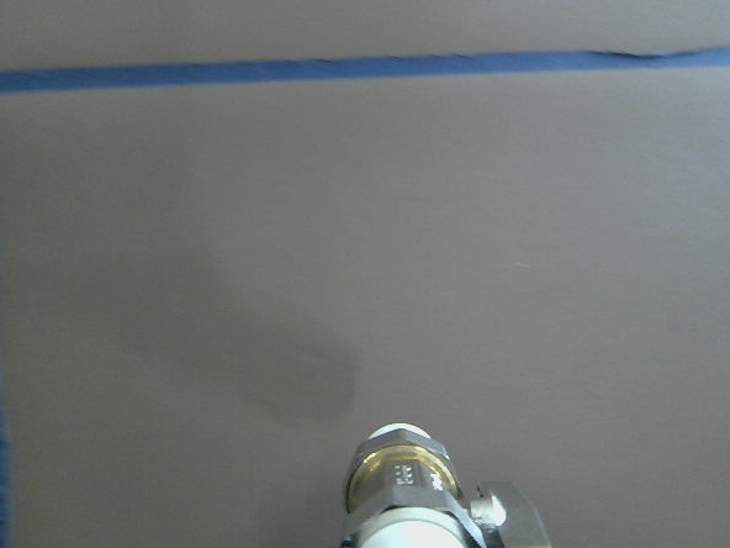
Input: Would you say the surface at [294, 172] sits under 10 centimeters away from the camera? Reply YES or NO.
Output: NO
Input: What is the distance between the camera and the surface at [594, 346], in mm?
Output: About 288 millimeters
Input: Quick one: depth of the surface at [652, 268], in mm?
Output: About 289 millimeters
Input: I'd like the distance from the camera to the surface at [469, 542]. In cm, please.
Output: About 15.2 centimeters
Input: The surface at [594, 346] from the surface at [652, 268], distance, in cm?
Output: About 5.0 centimeters
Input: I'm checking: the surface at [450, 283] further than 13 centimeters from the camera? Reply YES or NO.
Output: YES
